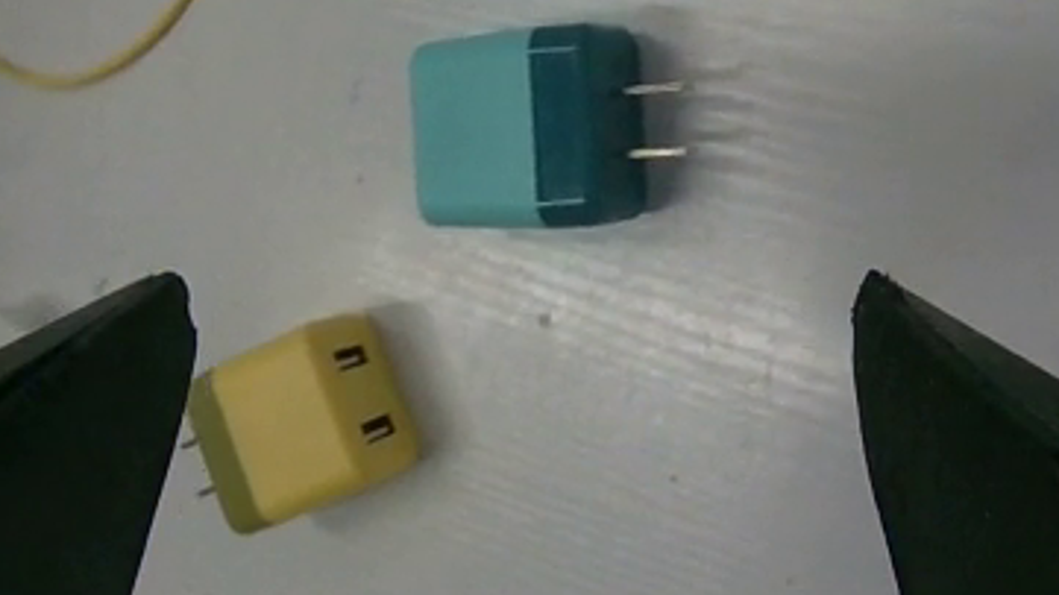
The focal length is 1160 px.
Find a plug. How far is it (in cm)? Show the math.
Location: (523, 115)
Endpoints: (416, 133), (644, 121)
Span in the image = √((644 - 416)² + (133 - 121)²) = 228 px
Real span ≈ 4.9 cm
Distance from the camera = focal length × real span / span in the image = 1160 × 4.9 / 228 = 24.9 cm
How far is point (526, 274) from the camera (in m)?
0.264
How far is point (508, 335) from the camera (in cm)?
26.7
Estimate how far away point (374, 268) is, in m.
0.285
